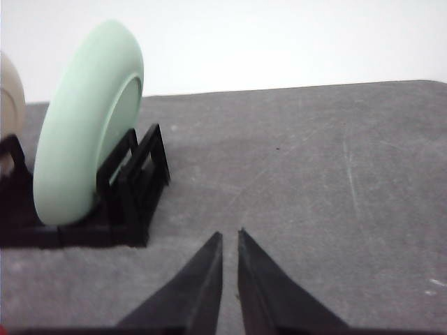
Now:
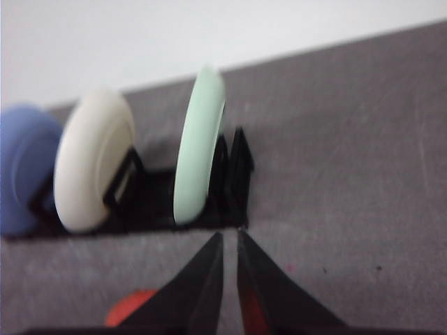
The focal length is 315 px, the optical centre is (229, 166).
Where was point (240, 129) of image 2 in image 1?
[156, 126]
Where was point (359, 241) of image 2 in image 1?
[282, 261]
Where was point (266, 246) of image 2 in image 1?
[165, 266]
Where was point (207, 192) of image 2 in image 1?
[92, 182]
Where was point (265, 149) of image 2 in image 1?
[185, 165]
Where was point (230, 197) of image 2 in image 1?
[124, 191]
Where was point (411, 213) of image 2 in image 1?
[341, 234]
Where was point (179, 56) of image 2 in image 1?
hidden
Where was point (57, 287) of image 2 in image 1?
out of view
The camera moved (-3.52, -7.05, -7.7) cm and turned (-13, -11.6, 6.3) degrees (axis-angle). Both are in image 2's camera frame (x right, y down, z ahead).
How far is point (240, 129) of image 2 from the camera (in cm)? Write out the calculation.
Same point in image 1: (156, 126)
Lens distortion: small
Corrected for the turn = (156, 126) rotated by (13, 11.6, -6.3) degrees = (211, 57)
Parallax in y = 57 − 129 = -72 px
Pixels from centre = 57 − 166 = -109 px
Depth = (focal length × move down − pixels from centre × move ahead) / parallax = (315 × (-7.05) − (-109) × (-7.7)) / (-72) = (-2220.75 − 839.3) / (-72) = -3060.05 / (-72) = 42.5 cm
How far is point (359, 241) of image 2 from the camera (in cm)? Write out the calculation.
Same point in image 1: (282, 261)
Lens distortion: small
Corrected for the turn = (282, 261) rotated by (13, 11.6, -6.3) degrees = (354, 180)
Parallax in y = 180 − 241 = -61 px
Pixels from centre = 180 − 166 = 14 px
Depth = (focal length × move down − pixels from centre × move ahead) / parallax = (315 × (-7.05) − 14 × (-7.7)) / (-61) = (-2220.75 − (-107.8)) / (-61) = -2112.95 / (-61) = 34.6 cm
